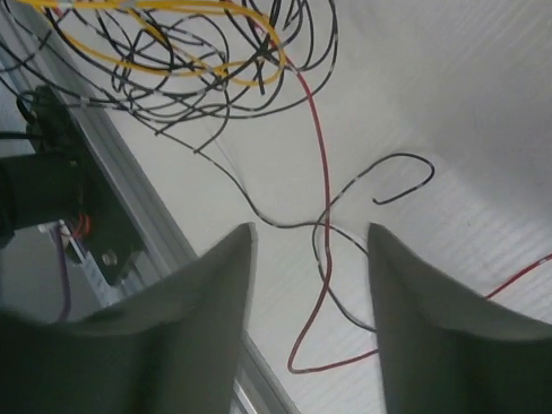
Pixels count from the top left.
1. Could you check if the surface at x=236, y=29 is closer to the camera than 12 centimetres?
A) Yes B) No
B) No
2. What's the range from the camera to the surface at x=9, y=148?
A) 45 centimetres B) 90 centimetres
A) 45 centimetres
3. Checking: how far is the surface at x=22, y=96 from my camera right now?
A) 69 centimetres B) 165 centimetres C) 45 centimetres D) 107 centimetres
C) 45 centimetres
